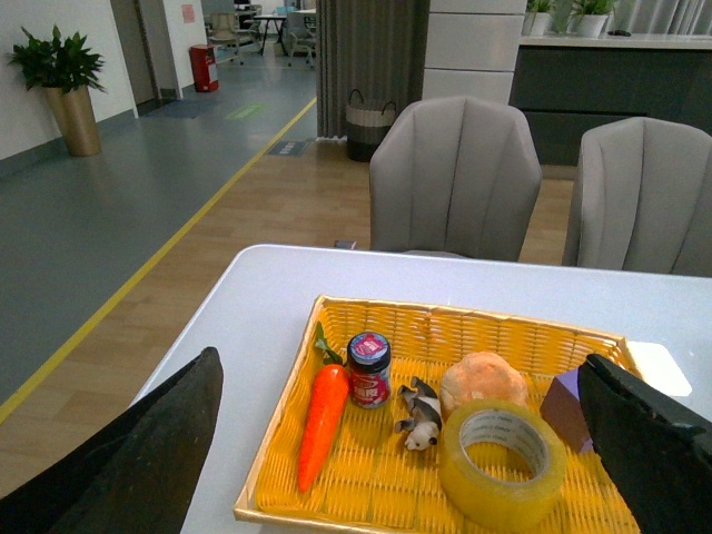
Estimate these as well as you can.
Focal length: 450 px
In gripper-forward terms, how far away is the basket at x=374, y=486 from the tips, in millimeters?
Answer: That'd be 184 millimeters.
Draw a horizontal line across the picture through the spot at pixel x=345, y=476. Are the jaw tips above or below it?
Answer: The jaw tips appear above the spot at pixel x=345, y=476 in the picture.
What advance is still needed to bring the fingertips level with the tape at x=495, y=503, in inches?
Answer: The tape at x=495, y=503: 5.6 inches.
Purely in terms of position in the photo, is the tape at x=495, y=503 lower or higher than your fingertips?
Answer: In the photo, the tape at x=495, y=503 appears lower than the fingertips.
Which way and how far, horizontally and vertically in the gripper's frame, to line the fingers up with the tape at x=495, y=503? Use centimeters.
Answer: To line the gripper up with the tape at x=495, y=503 in its own frame, it should move 10.8 centimeters to the right and 27.9 centimeters down.
